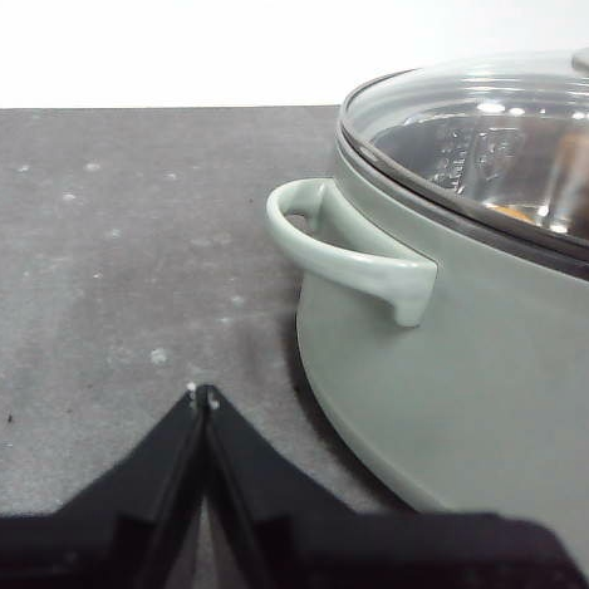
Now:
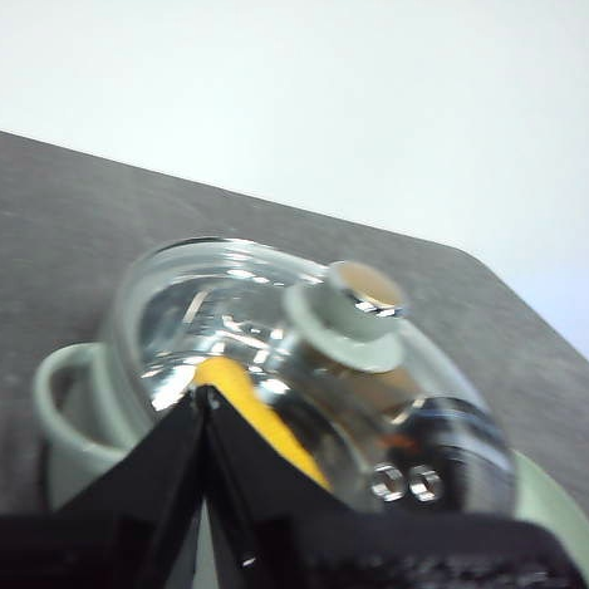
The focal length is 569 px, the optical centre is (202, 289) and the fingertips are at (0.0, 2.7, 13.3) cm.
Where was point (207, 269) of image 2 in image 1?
[450, 107]
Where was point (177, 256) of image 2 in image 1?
[395, 98]
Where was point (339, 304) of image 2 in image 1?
out of view
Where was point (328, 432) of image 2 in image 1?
out of view
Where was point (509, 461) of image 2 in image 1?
out of view
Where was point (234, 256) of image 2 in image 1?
[478, 90]
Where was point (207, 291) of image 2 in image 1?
[452, 137]
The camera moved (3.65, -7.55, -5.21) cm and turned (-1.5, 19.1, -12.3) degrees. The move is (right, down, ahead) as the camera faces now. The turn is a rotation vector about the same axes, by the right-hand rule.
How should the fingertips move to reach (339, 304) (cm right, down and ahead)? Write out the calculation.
Same point in image 1: out of view, so can't triangulate
Depth ~ 28.4 cm
Right of the camera = (x - centre x) * depth / focal length = (339 - 202) * 28.4 / 569 = 6.8 cm
Down from the camera = (y - centre y) * depth / focal length = (304 - 289) * 28.4 / 569 = 0.7 cm
Offset = (right, down, depth) - fingertips = (6.8, 0.7, 28.4) - (0.0, 2.7, 13.3) = (6.8, -2.0, 15.1) cm
Is that point where the fingertips would close? no
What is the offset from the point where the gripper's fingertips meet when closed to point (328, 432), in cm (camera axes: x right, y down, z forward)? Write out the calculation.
Same point in image 1: out of view, so can't triangulate
Depth ~ 37.1 cm
Right of the camera = (x - centre x) * depth / focal length = (328 - 202) * 37.1 / 569 = 8.2 cm
Down from the camera = (y - centre y) * depth / focal length = (432 - 289) * 37.1 / 569 = 9.3 cm
Offset = (right, down, depth) - fingertips = (8.2, 9.3, 37.1) - (0.0, 2.7, 13.3) = (8.2, 6.6, 23.8) cm
Is that point where the fingertips would close? no
